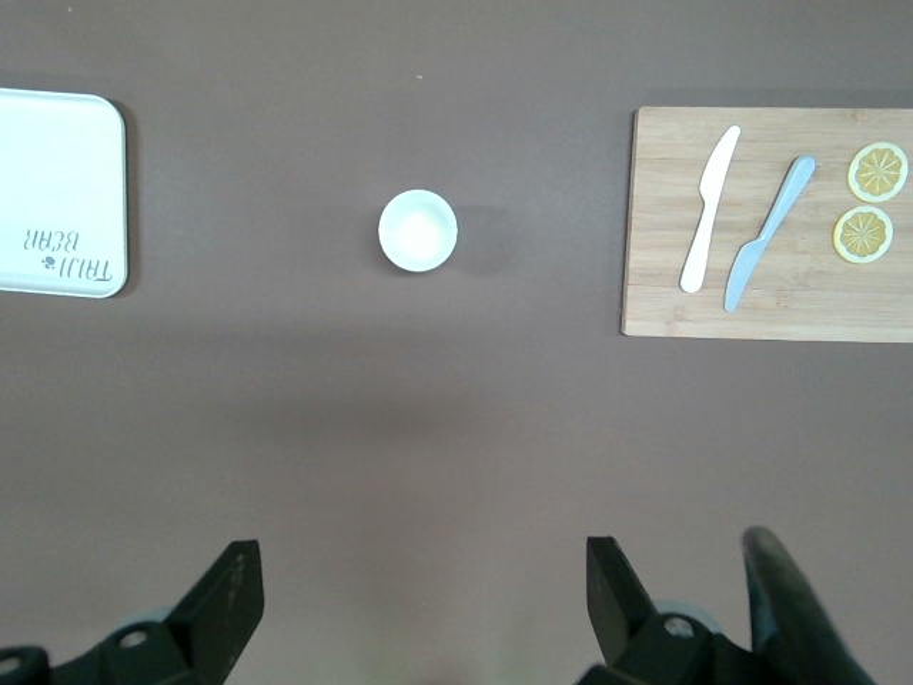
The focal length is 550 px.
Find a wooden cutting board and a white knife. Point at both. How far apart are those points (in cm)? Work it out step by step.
Wooden cutting board: at (806, 293), depth ~ 58.8 cm
White knife: at (718, 164), depth ~ 56.8 cm
Difference in the image plane ~ 16.8 cm
Depth difference = 58.8 - 56.8 = 2.0 cm
Straight-line distance = sqrt(difference in the image plane**2 + depth difference**2) = sqrt(16.8**2 + 2.0**2) = 16.9 cm
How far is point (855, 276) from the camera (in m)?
0.582
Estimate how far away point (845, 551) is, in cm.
64.4
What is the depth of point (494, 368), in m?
0.629
